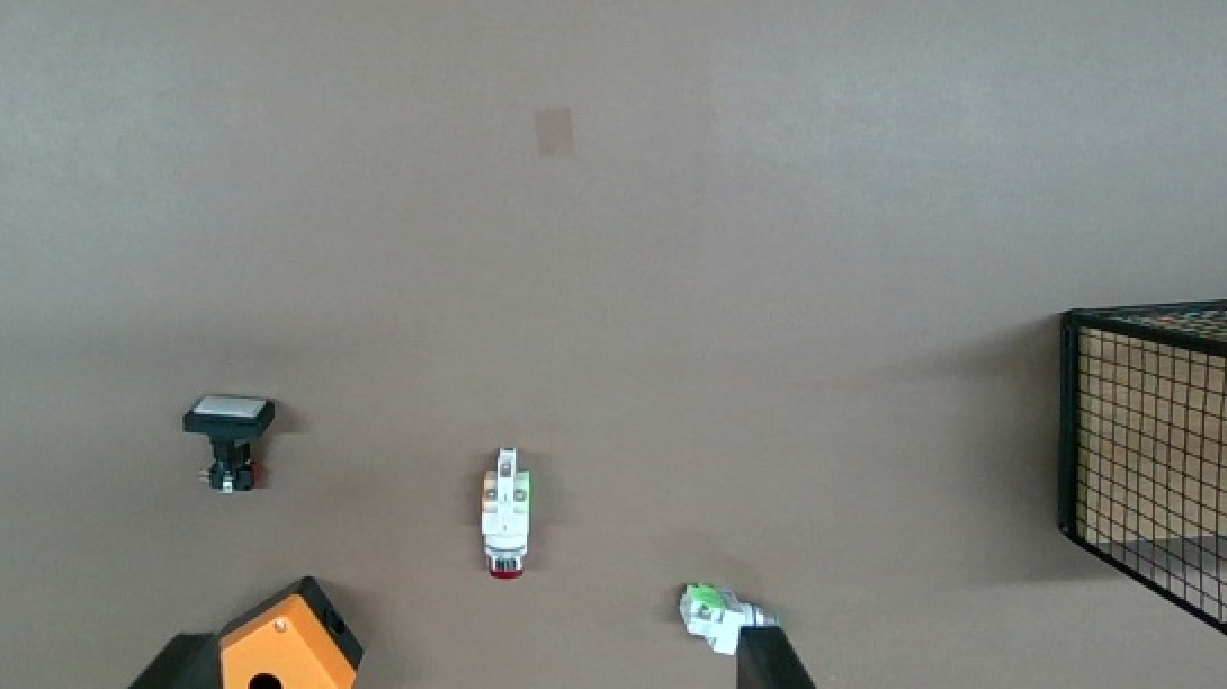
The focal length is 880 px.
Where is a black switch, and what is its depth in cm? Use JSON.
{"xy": [228, 440], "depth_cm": 55.8}
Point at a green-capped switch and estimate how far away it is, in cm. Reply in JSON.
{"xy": [719, 618], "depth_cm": 56.5}
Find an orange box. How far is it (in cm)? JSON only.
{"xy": [287, 667], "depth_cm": 53.5}
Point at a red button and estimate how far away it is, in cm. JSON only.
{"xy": [509, 516], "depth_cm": 55.6}
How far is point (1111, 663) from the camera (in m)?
0.607
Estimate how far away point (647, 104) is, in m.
0.555
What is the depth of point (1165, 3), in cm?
54.7
